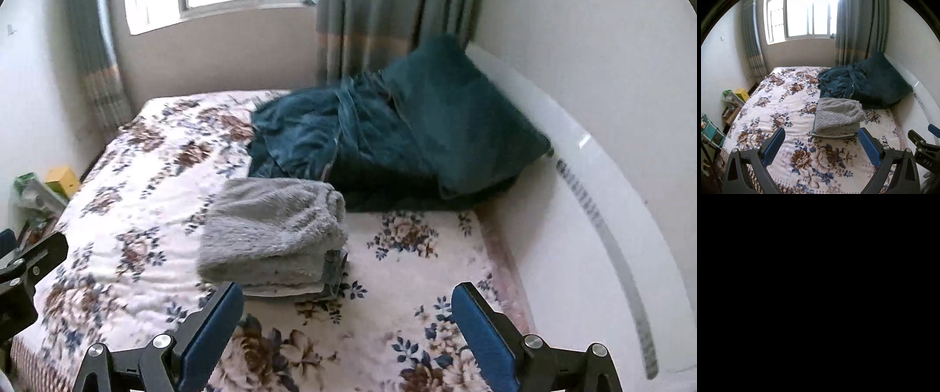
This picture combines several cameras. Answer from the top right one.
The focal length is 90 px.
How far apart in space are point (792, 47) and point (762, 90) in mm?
884

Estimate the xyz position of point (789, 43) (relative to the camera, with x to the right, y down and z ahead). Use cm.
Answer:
(-54.3, -97.1, 125.9)

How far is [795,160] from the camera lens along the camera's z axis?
17.85 inches

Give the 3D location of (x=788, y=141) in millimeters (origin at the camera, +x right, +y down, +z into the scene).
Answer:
(-221, 271, 544)

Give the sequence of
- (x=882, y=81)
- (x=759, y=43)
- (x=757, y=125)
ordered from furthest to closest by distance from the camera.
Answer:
1. (x=759, y=43)
2. (x=882, y=81)
3. (x=757, y=125)

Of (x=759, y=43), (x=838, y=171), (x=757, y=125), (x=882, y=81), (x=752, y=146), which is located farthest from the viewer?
(x=759, y=43)

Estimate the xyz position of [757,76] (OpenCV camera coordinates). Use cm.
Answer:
(-139.4, -54.4, 157.8)

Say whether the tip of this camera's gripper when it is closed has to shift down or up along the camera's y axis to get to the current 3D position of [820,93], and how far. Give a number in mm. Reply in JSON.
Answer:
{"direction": "up", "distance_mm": 111}

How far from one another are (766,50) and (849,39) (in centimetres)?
147.4

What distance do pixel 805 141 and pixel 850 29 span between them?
1476 mm

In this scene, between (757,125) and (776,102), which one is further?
(776,102)

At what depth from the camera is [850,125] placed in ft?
1.479

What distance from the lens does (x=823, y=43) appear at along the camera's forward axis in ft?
4.100

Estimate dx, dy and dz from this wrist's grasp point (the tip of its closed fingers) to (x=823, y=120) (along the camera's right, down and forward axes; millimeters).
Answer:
(10, 65, 339)

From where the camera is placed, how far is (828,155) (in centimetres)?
49.3

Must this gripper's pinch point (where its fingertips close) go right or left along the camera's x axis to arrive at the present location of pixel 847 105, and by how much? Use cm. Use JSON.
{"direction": "right", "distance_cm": 14.9}

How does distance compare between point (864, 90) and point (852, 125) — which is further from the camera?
point (864, 90)

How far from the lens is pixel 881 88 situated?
0.726 metres

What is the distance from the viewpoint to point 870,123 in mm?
667

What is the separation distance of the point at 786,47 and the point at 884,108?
1.689 meters

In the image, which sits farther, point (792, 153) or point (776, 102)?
point (776, 102)

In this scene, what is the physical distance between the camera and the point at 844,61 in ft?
4.356

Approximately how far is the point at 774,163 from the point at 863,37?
177.8 cm

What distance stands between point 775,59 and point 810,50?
0.697m

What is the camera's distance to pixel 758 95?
2.946 ft

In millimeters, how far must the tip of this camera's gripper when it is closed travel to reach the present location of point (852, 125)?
377

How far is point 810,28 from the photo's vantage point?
115.7cm
